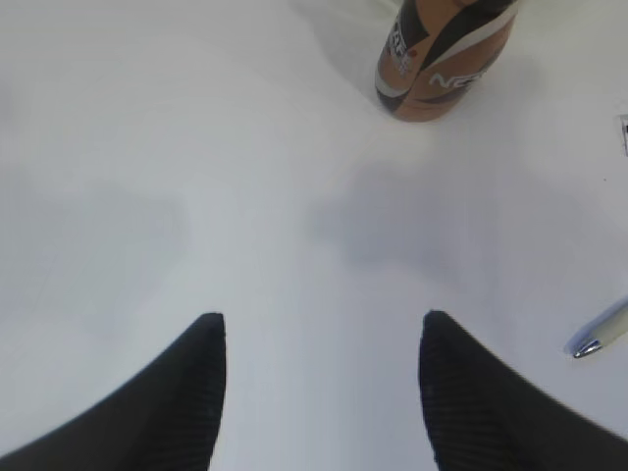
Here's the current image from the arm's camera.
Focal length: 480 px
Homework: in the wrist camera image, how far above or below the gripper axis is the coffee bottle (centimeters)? up: 6.8
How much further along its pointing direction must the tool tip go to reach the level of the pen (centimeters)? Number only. 15.3
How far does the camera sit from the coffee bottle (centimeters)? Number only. 23.7
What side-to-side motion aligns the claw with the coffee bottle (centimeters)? right: 6.0
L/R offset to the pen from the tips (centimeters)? right: 16.8
